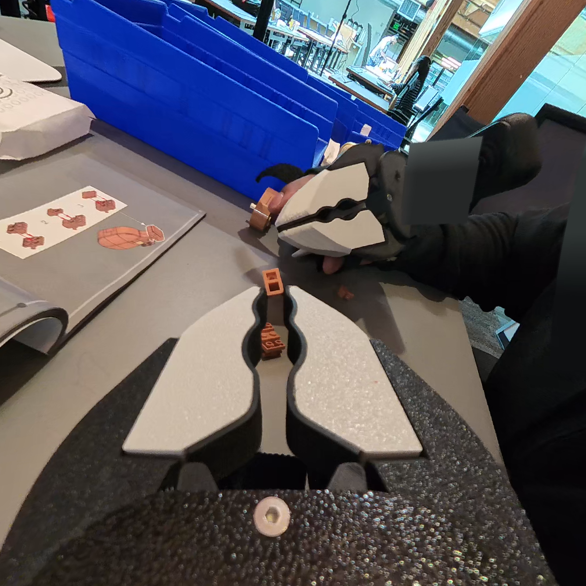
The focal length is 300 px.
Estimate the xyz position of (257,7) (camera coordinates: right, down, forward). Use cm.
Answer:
(-47.1, -353.6, 398.7)

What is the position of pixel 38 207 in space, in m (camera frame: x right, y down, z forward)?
(-0.188, -0.062, 0.213)

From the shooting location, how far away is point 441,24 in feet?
15.087

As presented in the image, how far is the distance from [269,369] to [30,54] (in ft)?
1.697

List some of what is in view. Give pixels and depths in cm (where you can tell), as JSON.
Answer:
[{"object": "white paper bag", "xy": [0, 115], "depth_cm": 22.7}, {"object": "small orange brick", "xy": [272, 282], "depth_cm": 13.8}, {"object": "grey table", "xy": [156, 340]}, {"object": "orange studded assembly", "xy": [272, 341], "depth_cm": 21.1}, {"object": "open instruction booklet", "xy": [76, 267], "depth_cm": 18.9}]

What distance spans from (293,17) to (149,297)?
6812 mm

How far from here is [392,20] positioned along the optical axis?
5.304 m

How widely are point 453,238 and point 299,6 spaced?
6.892 metres

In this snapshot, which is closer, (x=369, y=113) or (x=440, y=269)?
(x=440, y=269)

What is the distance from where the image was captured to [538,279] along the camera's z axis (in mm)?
359

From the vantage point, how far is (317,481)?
161 millimetres

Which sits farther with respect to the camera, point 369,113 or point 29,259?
point 369,113

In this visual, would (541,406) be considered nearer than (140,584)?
No

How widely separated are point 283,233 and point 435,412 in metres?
0.150

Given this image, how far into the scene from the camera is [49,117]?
0.823 feet

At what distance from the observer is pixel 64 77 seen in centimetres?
38.0

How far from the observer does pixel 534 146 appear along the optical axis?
20.1 centimetres

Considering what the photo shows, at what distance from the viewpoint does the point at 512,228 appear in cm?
38.8
